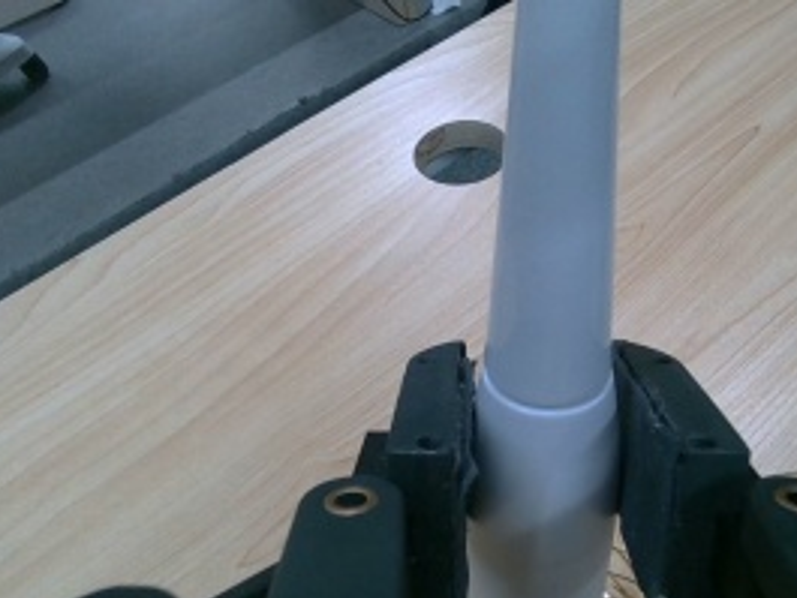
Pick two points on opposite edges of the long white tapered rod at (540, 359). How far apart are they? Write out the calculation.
True size ~ 1.7 cm
Endpoints: (484, 357), (607, 363)
Size in the image = sqrt((607 - 484)**2 + (363 - 357)**2) = 123 px
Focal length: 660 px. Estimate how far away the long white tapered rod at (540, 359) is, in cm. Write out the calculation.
Distance = focal length * true size / size in the image = 660 * 1.7 / 123 = 9.1 cm
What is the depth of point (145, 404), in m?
0.27
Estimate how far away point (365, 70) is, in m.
1.42
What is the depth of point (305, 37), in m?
1.51
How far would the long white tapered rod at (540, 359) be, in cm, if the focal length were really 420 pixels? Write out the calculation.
Distance = focal length * true size / size in the image = 420 * 1.7 / 123 = 5.8 cm
